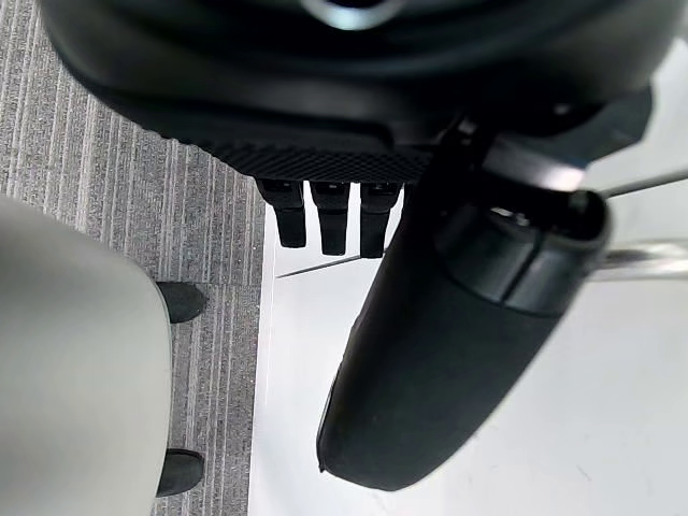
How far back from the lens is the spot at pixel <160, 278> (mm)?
Somewhere near 545 mm.

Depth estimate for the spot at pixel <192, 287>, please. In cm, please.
Around 56.1 cm.

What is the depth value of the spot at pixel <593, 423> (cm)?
Roughly 10.1 cm from the viewpoint.

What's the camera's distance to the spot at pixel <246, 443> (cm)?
The depth is 59.3 cm.

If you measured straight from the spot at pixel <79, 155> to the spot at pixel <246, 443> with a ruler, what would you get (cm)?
56.4 cm or so.

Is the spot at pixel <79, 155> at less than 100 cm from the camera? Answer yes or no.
yes

